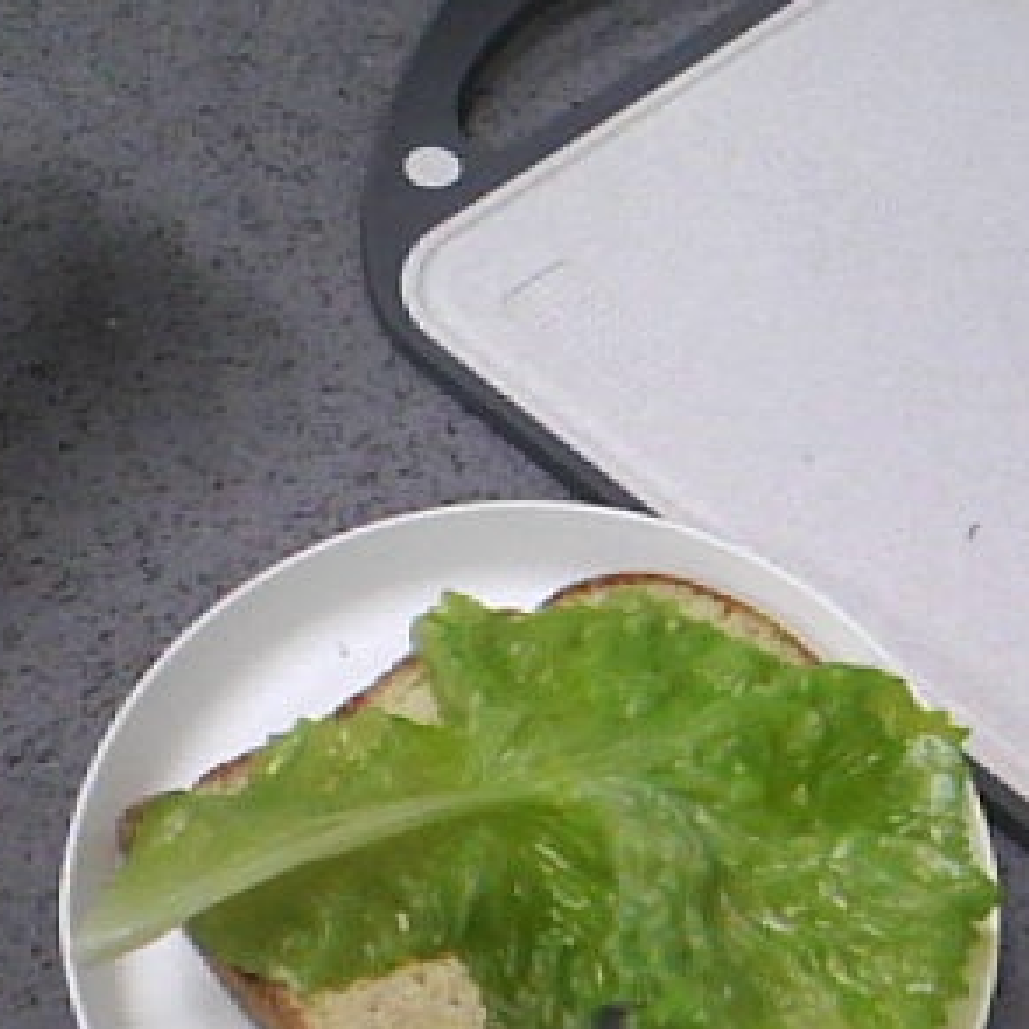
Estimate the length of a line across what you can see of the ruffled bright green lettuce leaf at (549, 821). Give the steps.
Actual size: about 13.7 cm
Endpoints: (267, 751), (977, 927)
Size in pixels = sqrt((977 - 267)^2 + (927 - 751)^2) = 731 px
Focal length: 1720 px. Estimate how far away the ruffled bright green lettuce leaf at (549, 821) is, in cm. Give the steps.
Distance = focal length * actual size / size in pixels = 1720 * 13.7 / 731 = 32.2 cm
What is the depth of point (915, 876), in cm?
31.1
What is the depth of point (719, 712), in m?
0.34
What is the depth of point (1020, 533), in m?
0.41
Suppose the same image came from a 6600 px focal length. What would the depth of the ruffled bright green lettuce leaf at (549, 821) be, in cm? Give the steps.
Distance = focal length * actual size / size in pixels = 6600 * 13.7 / 731 = 123.7 cm
